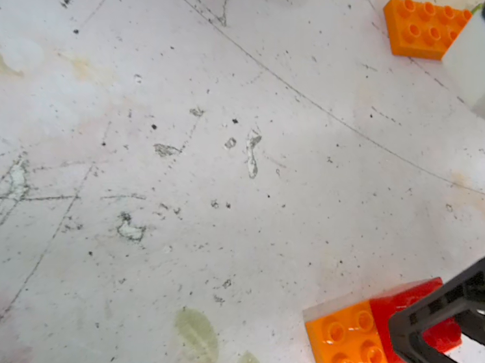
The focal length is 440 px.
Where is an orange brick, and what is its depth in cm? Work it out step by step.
Pixel: (425, 27)
Opposite edges: (421, 57), (429, 2)
Apparent size = √((429 - 421)² + (57 - 2)²) = 56 px
Actual size ≈ 3.6 cm
Depth = focal length · actual size / apparent size = 440 · 3.6 / 56 = 28.3 cm
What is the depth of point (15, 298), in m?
0.16
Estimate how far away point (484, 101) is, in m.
0.14
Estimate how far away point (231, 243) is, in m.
0.20
